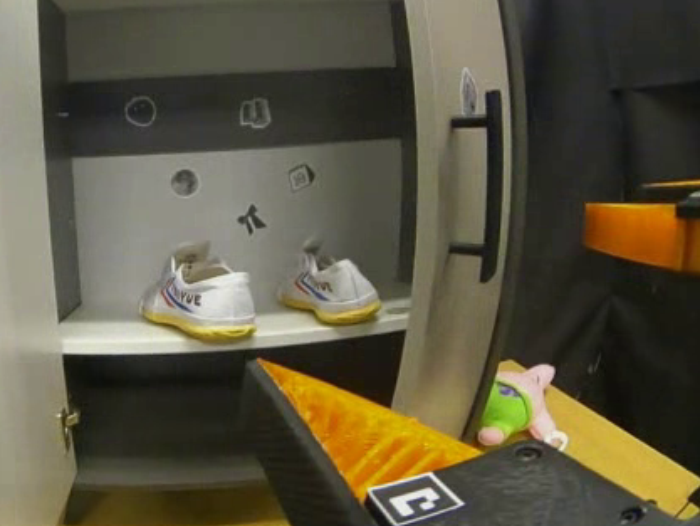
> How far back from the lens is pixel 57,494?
about 452 millimetres
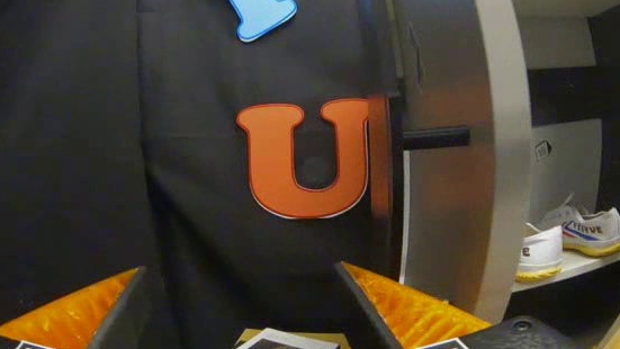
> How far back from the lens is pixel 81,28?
about 622 millimetres
